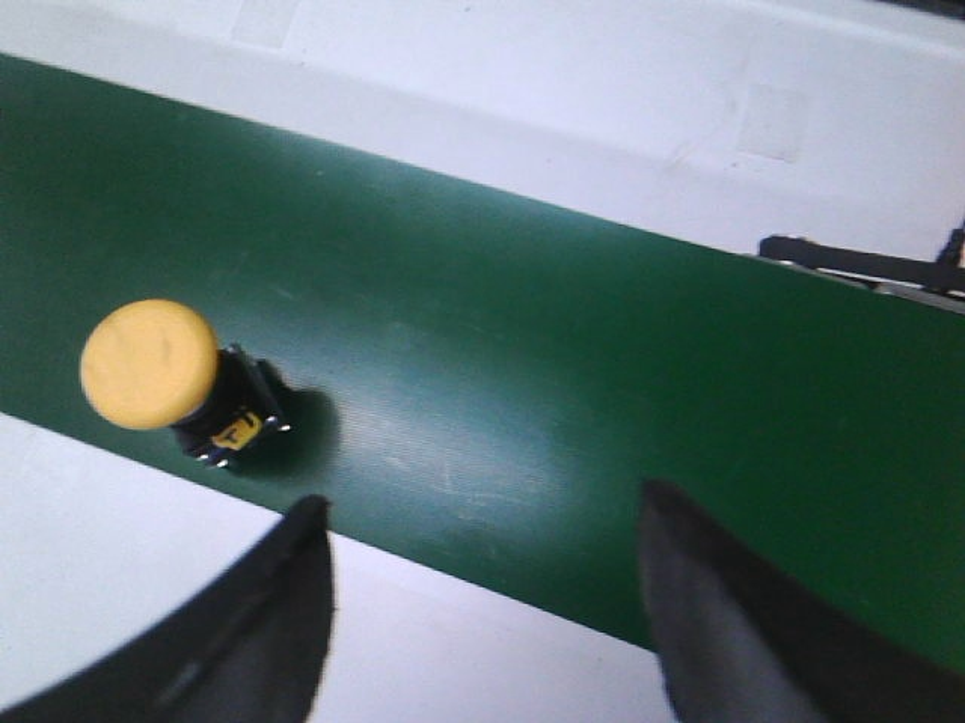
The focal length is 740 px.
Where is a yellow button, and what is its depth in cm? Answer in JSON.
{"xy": [148, 360], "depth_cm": 20.5}
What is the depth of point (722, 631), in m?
0.081
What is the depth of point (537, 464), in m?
0.269
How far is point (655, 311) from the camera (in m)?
0.281
